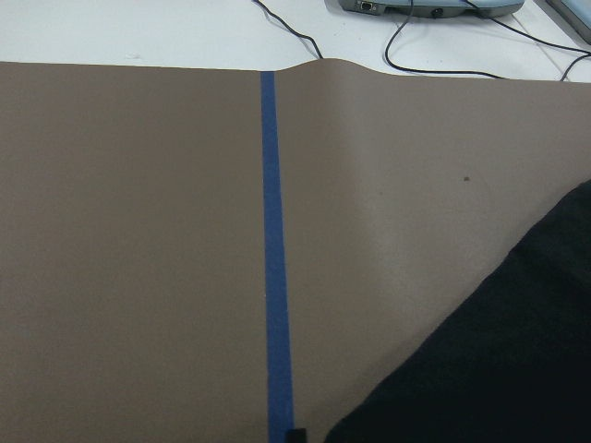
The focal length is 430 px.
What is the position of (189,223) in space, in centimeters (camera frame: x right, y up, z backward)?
(-5.6, 0.0, -22.9)

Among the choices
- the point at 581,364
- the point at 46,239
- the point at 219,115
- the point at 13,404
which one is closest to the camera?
the point at 13,404

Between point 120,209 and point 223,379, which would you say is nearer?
point 223,379

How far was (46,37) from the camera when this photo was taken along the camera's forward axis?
0.535 m

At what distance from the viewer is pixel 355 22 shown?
0.632 m

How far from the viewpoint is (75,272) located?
0.205 meters

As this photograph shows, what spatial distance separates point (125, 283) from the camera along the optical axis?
203 mm

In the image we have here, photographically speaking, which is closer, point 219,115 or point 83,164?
point 83,164

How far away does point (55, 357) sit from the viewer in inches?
7.01

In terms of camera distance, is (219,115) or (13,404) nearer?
(13,404)

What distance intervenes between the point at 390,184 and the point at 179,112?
0.148 meters

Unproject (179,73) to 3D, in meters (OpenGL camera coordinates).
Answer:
(-0.087, 0.112, -0.320)

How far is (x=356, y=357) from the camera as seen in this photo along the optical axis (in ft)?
0.615

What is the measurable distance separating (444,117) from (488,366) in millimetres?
186

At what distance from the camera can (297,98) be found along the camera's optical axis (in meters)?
0.309

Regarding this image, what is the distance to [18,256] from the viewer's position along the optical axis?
20.8 cm

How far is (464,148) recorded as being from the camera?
0.944 ft

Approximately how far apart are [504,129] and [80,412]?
304mm

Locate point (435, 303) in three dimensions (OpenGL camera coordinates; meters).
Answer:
(0.068, -0.039, -0.209)

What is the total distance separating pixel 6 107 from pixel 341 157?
0.724ft

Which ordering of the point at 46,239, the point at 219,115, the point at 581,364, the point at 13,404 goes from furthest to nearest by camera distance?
the point at 219,115 → the point at 46,239 → the point at 581,364 → the point at 13,404

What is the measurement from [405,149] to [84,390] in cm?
22.3

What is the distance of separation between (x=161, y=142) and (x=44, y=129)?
0.074 meters
